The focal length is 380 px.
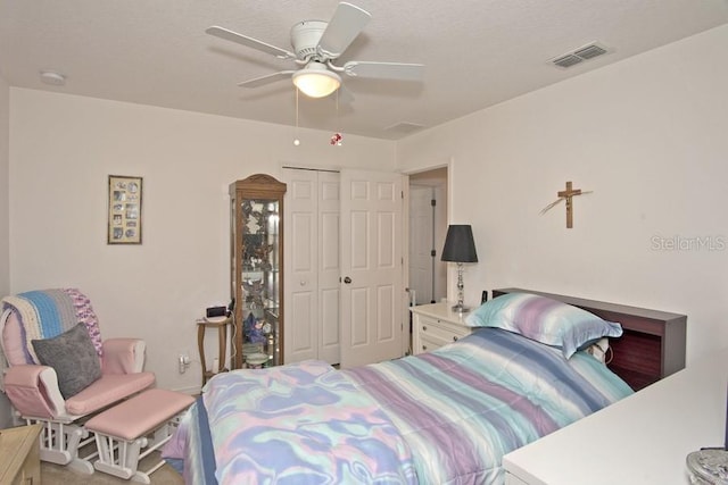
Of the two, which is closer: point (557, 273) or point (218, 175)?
point (557, 273)

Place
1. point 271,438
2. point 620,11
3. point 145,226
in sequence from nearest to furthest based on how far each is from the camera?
point 271,438, point 620,11, point 145,226

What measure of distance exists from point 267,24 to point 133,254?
234 cm

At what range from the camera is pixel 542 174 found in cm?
291

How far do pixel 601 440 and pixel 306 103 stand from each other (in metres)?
3.00

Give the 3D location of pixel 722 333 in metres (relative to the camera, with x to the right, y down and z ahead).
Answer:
(1.90, 0.48, 2.03)

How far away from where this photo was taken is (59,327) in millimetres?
2652

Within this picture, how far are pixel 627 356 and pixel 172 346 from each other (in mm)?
3523

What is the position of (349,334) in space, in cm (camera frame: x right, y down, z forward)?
(-15, 99, 412)

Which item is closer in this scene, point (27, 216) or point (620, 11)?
point (620, 11)

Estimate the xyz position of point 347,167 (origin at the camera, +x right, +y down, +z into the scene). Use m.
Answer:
(-0.18, -0.84, 4.28)

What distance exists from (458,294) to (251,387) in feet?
7.38

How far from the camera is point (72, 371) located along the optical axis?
2.47 metres

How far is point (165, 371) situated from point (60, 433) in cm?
104

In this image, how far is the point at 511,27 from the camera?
2020 millimetres

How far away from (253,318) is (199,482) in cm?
235

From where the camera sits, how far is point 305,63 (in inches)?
77.3

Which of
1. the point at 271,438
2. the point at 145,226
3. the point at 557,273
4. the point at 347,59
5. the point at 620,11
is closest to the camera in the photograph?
the point at 271,438

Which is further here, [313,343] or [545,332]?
[313,343]

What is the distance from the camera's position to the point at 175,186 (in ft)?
11.3

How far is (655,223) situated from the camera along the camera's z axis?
2.27 m

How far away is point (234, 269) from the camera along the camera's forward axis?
3576mm

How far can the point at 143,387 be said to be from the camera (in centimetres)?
272
